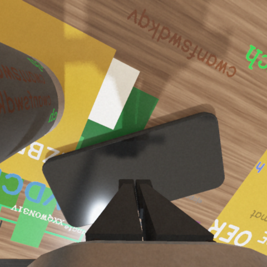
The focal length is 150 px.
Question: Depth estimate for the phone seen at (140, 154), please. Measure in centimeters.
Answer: That's 13.0 cm.

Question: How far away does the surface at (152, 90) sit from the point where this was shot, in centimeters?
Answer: 12.6 cm or so.

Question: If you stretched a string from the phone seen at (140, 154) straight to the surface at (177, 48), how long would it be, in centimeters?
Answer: 8.9 cm

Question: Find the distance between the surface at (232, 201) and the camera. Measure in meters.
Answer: 0.167 m from the camera.

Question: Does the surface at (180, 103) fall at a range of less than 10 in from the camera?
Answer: yes

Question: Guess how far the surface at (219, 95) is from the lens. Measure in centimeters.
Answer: 13.5 cm or so.

